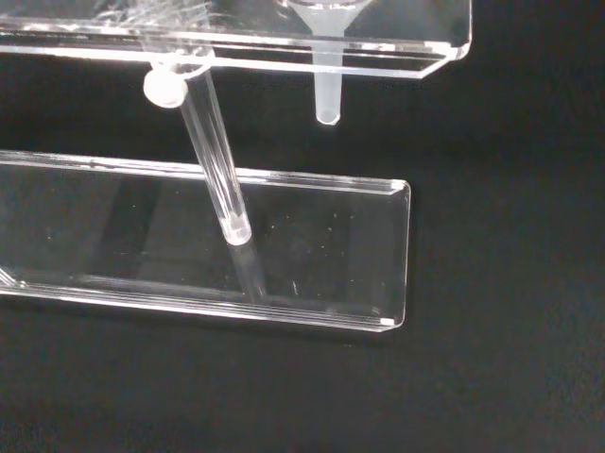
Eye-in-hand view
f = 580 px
far object the spout near (328, 92) vs the spot at pixel (559, 105): the spot at pixel (559, 105)
lens-to-spot at pixel (364, 427) distance: 0.285 metres
the spot at pixel (304, 438) or the spot at pixel (120, 222) in front: the spot at pixel (304, 438)
the spot at pixel (170, 284) distance from viewpoint: 0.328 metres
